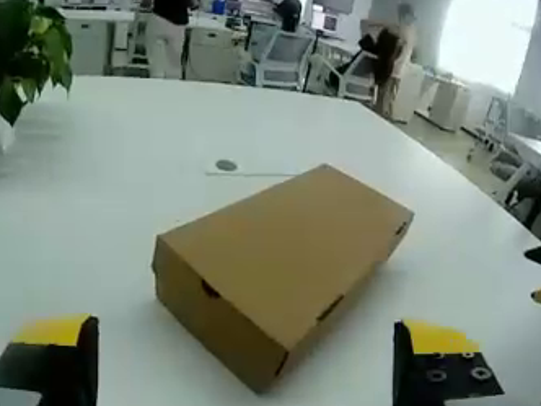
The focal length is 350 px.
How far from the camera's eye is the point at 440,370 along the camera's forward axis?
78 mm

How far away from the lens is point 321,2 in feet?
10.51

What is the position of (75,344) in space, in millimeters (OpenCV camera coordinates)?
(-54, 43, 81)

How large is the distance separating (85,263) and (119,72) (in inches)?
125.69

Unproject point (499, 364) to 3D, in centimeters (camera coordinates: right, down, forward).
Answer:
(30.4, 22.3, 34.5)

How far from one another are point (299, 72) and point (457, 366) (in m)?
2.94

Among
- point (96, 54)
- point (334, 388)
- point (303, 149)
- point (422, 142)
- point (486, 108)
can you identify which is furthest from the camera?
point (486, 108)

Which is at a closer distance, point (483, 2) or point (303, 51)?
point (303, 51)

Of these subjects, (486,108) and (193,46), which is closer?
(193,46)

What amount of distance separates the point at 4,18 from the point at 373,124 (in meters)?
1.07

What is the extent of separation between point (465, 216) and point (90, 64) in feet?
10.28

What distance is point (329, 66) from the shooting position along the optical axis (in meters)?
3.03

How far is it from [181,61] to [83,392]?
308.6 cm

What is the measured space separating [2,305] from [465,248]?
707 millimetres

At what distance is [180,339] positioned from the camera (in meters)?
0.32

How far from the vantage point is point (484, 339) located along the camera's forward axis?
1.248ft

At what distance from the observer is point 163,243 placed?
297 mm

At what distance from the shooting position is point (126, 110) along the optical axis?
76.4 cm

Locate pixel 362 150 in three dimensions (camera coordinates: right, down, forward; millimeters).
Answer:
(240, -131, 862)

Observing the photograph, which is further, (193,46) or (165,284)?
(193,46)

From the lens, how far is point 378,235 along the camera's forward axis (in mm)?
381

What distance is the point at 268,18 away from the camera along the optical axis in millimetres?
2941

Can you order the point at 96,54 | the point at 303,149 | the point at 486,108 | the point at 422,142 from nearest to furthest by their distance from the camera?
the point at 303,149 → the point at 96,54 → the point at 422,142 → the point at 486,108
